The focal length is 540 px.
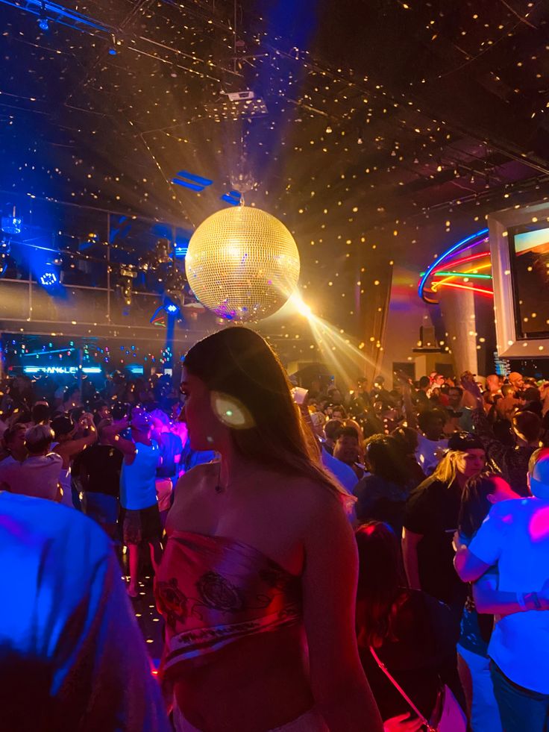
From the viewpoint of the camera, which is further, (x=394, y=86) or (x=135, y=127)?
(x=135, y=127)

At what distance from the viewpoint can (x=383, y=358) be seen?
10.3m

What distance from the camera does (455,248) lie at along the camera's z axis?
7.45 meters

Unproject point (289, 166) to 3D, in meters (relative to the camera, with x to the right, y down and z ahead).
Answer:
(0.20, -2.57, 6.94)

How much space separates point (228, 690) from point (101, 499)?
4.21 meters

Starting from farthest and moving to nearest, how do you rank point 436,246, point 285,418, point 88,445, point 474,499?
point 436,246 → point 88,445 → point 474,499 → point 285,418

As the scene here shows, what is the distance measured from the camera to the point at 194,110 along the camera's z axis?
16.4 ft

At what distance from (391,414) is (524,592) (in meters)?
4.52

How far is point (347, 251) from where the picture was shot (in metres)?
10.3

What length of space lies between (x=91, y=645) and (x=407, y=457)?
3022mm

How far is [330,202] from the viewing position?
8328 mm

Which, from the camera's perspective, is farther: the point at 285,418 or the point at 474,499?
the point at 474,499

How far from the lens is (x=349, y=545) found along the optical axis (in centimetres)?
103

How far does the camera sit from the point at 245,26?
140 inches

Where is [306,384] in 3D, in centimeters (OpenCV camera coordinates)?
(71, 41, 1177)

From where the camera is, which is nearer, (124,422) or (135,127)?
(124,422)

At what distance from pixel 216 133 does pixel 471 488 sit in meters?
4.53

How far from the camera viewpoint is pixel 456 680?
9.10 ft

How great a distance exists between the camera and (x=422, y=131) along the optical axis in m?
5.83

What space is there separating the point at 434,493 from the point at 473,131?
3.54m

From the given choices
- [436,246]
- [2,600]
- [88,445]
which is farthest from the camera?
[436,246]

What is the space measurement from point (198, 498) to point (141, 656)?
73cm

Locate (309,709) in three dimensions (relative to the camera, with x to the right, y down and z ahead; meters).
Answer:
(0.07, 0.67, 1.05)
